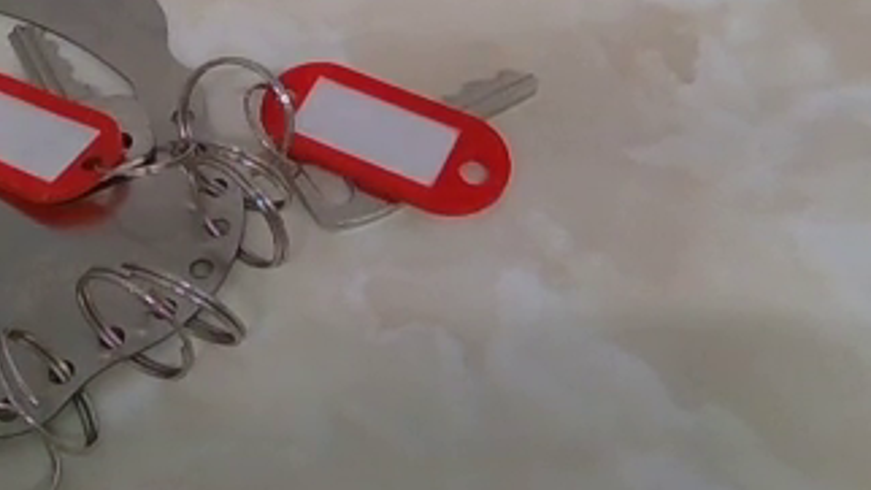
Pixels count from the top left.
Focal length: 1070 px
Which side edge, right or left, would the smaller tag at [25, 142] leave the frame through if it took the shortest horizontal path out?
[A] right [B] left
[B] left
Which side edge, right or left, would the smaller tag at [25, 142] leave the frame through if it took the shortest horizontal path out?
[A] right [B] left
[B] left
